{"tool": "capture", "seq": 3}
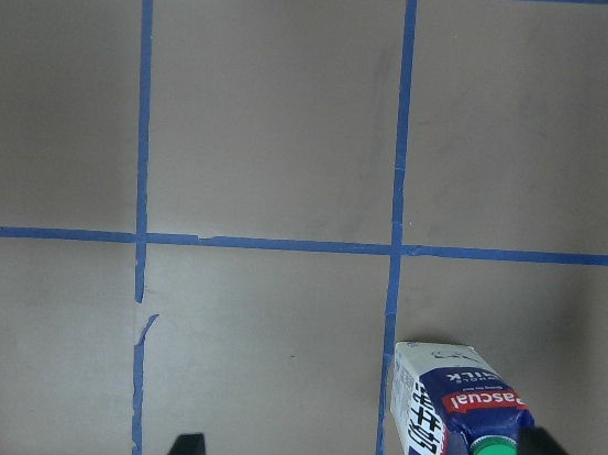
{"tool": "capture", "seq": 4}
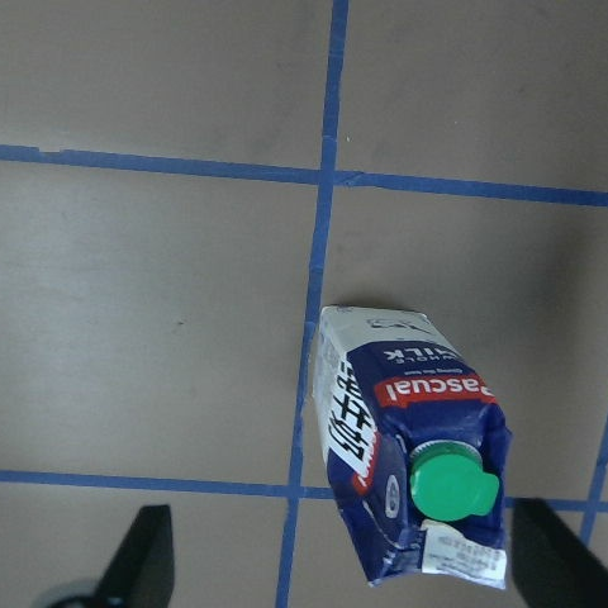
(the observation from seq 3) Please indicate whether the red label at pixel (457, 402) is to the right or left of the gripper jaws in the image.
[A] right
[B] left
[A] right
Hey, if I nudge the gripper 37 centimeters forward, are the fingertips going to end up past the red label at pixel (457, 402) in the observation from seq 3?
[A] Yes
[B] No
[A] Yes
